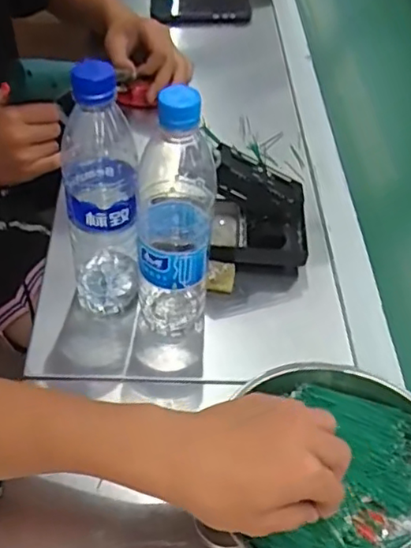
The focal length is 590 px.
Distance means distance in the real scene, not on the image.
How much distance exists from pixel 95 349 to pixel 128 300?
128 millimetres

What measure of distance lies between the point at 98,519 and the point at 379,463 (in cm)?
23.0

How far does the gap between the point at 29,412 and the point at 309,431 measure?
0.606ft

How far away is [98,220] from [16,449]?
19.9cm

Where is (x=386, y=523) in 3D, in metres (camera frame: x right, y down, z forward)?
(0.134, 0.188, 0.442)

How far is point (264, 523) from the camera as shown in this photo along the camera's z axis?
1.202 ft

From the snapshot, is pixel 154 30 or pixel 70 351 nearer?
pixel 70 351

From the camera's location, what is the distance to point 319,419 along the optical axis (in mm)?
408

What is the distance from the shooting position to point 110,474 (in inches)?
14.21

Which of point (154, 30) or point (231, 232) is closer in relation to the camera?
point (231, 232)

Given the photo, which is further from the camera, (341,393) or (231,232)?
(231,232)

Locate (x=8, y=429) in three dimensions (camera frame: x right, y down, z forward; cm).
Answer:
(-13.1, 10.3, 37.1)

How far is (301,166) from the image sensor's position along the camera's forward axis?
0.747 meters

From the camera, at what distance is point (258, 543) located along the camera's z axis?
15.70 inches

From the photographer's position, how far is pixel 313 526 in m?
0.413

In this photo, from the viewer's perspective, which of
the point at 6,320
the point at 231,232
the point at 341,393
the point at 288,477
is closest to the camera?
the point at 288,477

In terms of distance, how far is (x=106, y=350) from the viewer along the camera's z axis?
26.43 inches

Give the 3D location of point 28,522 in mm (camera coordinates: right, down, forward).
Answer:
(-147, 207, 461)

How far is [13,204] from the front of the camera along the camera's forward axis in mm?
904

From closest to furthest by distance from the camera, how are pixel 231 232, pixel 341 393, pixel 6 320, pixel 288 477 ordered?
pixel 288 477
pixel 341 393
pixel 231 232
pixel 6 320

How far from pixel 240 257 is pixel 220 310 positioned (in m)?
0.079

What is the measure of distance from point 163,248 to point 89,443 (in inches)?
7.28

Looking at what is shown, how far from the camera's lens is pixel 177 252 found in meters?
0.484
